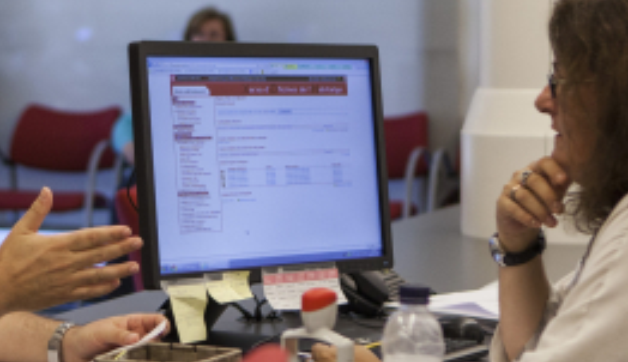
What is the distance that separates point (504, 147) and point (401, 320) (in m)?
1.95

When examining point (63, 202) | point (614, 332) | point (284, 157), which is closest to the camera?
point (614, 332)

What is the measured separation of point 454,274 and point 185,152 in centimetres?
98

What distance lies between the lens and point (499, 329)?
174cm

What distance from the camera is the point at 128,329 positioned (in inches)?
71.1

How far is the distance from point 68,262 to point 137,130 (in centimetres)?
24

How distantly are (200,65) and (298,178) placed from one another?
23 cm

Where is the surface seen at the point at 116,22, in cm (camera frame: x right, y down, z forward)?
(-102, -82, 690)

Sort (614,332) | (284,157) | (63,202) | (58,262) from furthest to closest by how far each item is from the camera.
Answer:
(63,202), (284,157), (58,262), (614,332)

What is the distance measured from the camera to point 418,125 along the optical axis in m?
6.29

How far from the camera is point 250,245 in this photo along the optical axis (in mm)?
1898

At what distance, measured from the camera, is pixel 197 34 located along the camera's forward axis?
6.14 metres

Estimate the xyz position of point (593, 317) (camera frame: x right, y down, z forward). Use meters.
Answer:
(0.28, 0.14, 1.39)

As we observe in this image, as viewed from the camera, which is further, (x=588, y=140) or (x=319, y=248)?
(x=319, y=248)

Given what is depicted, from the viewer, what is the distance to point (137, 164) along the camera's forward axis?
5.83ft

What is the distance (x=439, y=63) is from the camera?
6.54 m

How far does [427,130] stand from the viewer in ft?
21.2

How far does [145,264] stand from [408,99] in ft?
15.9

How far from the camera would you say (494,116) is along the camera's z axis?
339 centimetres

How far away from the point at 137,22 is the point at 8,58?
72 centimetres

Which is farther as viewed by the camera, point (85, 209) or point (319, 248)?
point (85, 209)

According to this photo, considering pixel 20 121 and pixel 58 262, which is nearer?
pixel 58 262

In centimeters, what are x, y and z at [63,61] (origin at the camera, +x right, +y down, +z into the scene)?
(-131, -63, 693)
